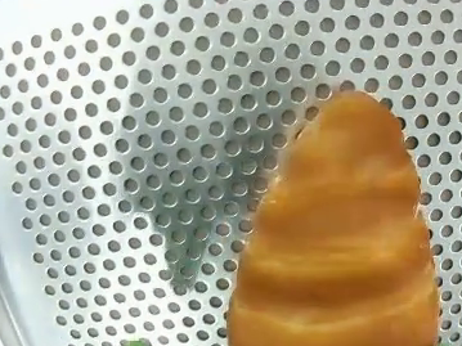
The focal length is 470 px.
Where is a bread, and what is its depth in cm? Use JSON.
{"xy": [335, 309], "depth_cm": 12.7}
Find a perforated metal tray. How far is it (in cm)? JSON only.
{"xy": [112, 86], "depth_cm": 14.2}
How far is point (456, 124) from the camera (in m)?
0.15
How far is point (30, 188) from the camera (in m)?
0.15
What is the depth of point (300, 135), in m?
0.14
